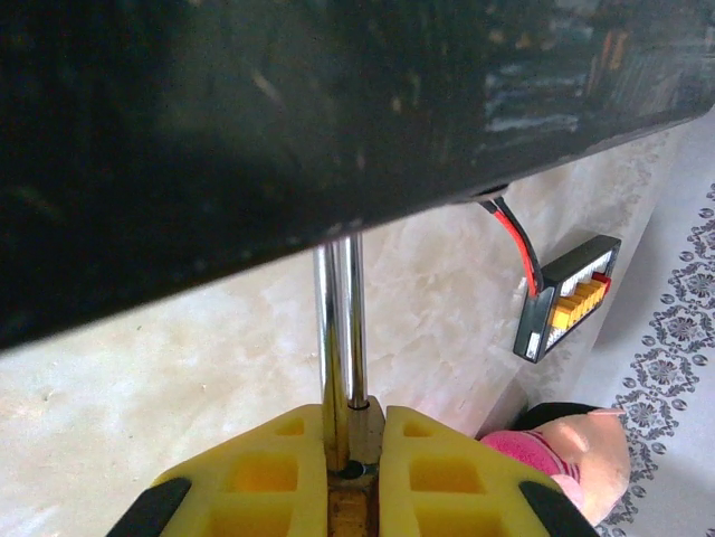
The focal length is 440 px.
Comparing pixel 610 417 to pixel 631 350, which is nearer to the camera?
pixel 610 417

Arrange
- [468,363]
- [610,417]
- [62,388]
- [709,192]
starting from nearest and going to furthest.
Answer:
[62,388] < [468,363] < [610,417] < [709,192]

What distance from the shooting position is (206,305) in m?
0.13

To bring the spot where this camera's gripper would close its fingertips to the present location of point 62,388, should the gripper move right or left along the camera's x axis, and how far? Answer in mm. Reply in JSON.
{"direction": "left", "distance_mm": 74}

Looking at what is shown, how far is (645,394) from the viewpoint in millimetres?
561

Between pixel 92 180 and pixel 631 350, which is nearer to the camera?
pixel 92 180

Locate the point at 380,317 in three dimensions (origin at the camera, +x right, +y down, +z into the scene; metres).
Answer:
(0.012, 0.021, 0.193)

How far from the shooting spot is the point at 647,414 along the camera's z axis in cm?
55.5

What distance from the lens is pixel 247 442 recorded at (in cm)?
7.4

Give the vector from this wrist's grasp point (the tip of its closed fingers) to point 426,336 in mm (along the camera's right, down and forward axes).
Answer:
(36, 1, 136)

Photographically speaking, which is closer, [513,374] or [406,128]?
[406,128]

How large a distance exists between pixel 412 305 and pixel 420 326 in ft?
0.06

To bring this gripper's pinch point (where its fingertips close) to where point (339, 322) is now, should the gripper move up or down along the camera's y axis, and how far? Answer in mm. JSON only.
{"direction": "up", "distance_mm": 26}

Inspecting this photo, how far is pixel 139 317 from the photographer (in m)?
0.12

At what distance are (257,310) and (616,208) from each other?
0.39 metres

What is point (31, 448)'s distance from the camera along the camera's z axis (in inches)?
4.20

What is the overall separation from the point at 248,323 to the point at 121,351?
1.53 inches

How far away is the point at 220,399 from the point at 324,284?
9.5 centimetres

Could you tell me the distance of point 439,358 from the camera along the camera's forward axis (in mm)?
248

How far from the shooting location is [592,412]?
36.7 cm

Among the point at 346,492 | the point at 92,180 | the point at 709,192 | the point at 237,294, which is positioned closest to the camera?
the point at 92,180

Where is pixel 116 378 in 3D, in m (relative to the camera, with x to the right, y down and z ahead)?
(-0.063, 0.029, 0.116)

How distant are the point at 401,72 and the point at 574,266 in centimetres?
32.9

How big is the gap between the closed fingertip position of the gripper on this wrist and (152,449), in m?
0.08

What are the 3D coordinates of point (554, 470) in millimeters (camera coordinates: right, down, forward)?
(140, 139, 301)

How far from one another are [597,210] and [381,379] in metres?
0.27

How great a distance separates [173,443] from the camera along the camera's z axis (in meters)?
0.14
